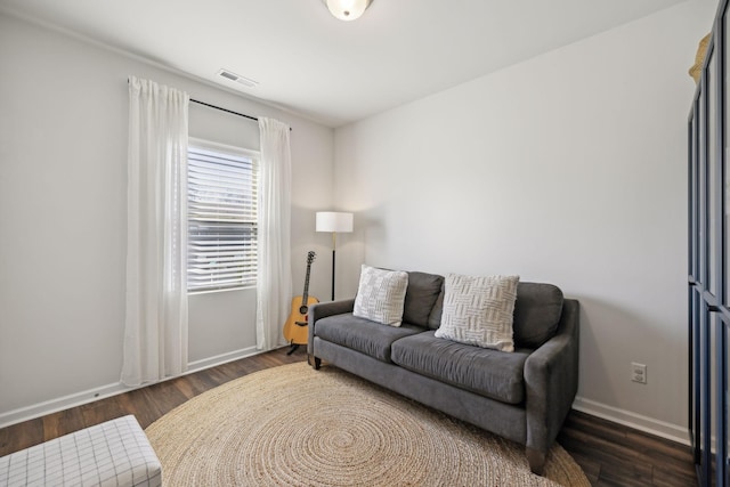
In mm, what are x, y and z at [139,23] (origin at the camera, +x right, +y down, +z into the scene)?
(-1517, -1483, 2199)

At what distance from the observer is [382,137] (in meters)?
3.69

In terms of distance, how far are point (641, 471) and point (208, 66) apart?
3.99m

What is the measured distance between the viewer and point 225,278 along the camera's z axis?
126 inches

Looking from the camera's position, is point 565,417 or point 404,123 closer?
point 565,417

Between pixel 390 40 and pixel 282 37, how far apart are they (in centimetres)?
78

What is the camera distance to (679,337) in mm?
1988

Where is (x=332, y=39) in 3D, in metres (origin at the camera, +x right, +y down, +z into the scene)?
(-0.23, -1.47, 2.36)

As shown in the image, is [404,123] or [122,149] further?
[404,123]

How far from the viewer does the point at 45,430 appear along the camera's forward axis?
2.06m

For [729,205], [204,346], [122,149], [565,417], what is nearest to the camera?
[729,205]

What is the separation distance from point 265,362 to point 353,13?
9.76 ft

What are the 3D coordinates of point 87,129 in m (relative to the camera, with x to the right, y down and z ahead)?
(-2.05, -0.84, 2.41)

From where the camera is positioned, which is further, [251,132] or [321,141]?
[321,141]

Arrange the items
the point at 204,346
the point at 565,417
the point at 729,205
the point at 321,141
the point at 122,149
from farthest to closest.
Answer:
the point at 321,141 → the point at 204,346 → the point at 122,149 → the point at 565,417 → the point at 729,205

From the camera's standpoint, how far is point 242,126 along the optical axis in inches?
130

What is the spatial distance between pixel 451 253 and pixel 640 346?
1483 millimetres

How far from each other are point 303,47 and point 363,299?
2.08 meters

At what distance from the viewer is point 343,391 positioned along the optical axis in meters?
2.57

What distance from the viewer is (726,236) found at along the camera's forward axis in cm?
101

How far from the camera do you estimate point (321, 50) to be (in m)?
2.50

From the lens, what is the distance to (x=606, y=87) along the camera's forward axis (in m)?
2.24

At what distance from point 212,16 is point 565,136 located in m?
2.58
